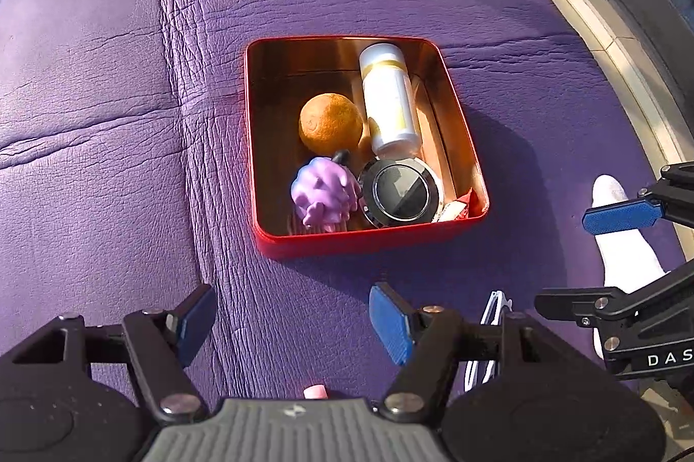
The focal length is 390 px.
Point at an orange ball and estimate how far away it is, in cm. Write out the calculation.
Pixel: (330, 124)
Edges: (298, 131), (362, 116)
Size in the image = sqrt((362 - 298)**2 + (131 - 116)**2) = 66 px
True size ~ 5.4 cm
Distance = focal length * true size / size in the image = 390 * 5.4 / 66 = 31.9 cm
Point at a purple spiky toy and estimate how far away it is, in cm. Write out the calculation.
Pixel: (323, 192)
Edges: (320, 156), (330, 232)
Size in the image = sqrt((330 - 320)**2 + (232 - 156)**2) = 77 px
True size ~ 5.6 cm
Distance = focal length * true size / size in the image = 390 * 5.6 / 77 = 28.4 cm
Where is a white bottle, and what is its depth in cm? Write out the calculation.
Pixel: (388, 99)
Edges: (364, 105), (413, 96)
Size in the image = sqrt((413 - 364)**2 + (105 - 96)**2) = 50 px
True size ~ 4.4 cm
Distance = focal length * true size / size in the image = 390 * 4.4 / 50 = 34.3 cm
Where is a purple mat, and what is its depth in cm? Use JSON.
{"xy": [93, 114], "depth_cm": 36.3}
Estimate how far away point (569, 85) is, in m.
0.427
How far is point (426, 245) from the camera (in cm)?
33.3
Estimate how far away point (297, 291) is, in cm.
31.2
